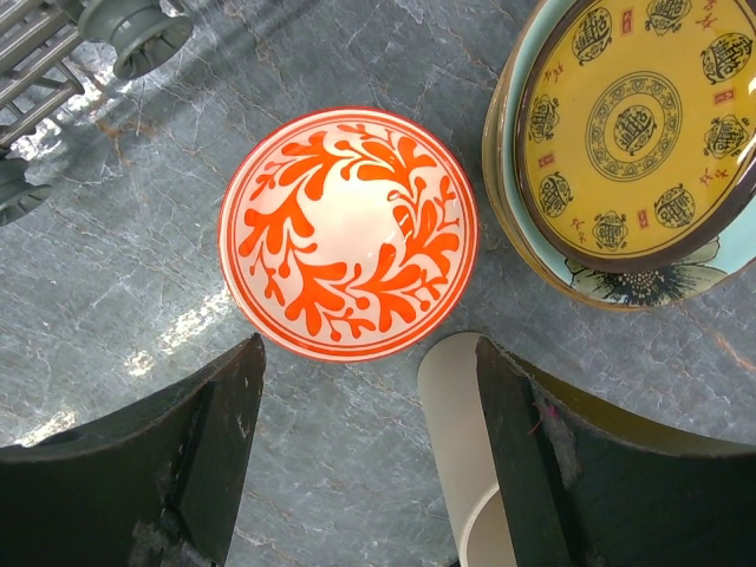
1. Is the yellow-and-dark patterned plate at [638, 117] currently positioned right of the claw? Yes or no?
yes
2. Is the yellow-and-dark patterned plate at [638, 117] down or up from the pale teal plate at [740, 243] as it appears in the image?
up
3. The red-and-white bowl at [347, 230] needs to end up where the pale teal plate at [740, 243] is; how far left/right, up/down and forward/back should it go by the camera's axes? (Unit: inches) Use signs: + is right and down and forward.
[9.0, 0.2, 0.8]
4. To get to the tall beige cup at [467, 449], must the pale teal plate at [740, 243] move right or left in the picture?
left
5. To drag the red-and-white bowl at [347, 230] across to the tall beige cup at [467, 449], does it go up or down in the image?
down
